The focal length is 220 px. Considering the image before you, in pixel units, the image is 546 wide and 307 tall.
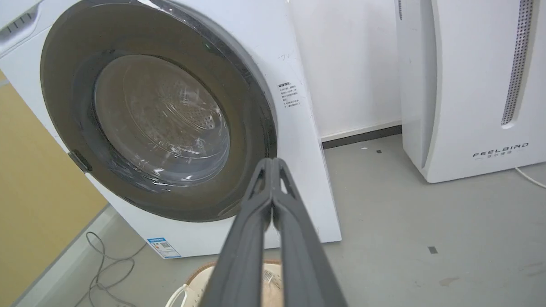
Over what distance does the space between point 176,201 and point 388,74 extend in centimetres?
85.1

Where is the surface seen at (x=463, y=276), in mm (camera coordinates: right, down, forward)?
(427, 278, 487)

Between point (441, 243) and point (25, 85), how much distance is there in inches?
41.26

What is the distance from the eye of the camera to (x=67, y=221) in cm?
95.5

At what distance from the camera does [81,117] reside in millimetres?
452

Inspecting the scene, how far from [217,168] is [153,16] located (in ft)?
1.021

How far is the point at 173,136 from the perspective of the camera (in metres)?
0.528

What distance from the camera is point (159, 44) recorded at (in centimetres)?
33.6

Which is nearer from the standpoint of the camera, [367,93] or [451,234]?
[451,234]

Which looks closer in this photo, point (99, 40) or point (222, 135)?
point (99, 40)

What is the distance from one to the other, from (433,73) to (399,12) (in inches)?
7.31

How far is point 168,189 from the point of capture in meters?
0.541

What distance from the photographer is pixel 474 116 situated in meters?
0.550

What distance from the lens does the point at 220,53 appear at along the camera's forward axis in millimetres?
321

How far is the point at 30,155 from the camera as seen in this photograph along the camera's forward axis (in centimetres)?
85.2

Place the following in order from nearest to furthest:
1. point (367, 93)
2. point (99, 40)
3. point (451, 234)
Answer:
point (99, 40), point (451, 234), point (367, 93)

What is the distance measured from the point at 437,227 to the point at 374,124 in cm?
48.8

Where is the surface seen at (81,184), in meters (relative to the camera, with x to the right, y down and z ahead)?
(-0.937, 0.154, 1.035)

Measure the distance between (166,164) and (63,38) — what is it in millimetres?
322

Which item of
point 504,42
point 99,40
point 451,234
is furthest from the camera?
point 451,234

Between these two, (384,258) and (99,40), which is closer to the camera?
(99,40)

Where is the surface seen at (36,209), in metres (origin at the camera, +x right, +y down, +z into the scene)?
(-0.975, 0.233, 0.846)

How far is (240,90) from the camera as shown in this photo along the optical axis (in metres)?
0.353
